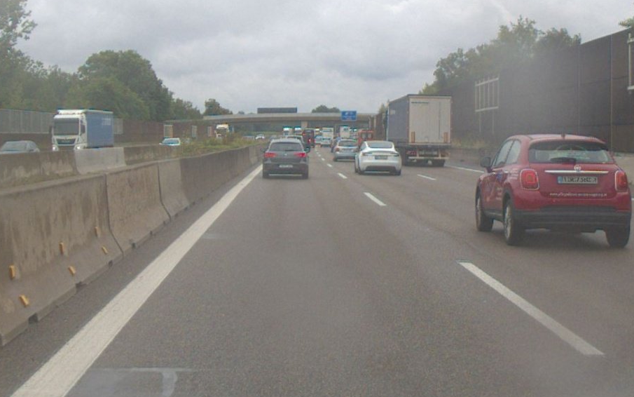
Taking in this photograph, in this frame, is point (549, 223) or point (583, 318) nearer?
point (583, 318)

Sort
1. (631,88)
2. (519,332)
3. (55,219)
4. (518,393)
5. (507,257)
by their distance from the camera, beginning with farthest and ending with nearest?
(631,88)
(507,257)
(55,219)
(519,332)
(518,393)

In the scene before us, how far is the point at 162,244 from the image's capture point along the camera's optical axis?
50.0 feet

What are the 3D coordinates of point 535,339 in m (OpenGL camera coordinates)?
(1.65, -1.00, -8.58)

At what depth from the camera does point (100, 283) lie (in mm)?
11307

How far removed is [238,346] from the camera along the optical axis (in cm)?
818

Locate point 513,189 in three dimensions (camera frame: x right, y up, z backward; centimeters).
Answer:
(288, 12, -1661)

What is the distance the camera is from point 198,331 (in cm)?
875

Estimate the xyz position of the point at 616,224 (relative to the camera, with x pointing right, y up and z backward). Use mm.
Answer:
(3950, -321, -14974)

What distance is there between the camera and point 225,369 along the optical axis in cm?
727

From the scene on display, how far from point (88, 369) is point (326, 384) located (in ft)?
5.11

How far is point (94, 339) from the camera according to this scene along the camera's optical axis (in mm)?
8326

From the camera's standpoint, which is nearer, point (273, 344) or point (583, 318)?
point (273, 344)

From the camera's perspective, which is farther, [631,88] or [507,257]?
[631,88]

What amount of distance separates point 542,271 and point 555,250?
2.45 meters

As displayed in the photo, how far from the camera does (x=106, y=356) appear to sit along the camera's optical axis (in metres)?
7.73

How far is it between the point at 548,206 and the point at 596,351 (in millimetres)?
7029

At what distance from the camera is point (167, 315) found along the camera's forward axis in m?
9.48

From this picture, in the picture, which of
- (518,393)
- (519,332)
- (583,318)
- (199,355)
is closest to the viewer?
(518,393)

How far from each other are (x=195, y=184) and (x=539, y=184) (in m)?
12.6

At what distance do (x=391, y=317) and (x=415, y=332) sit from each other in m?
0.67

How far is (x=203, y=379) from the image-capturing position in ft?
22.9

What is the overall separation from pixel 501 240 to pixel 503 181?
0.94m
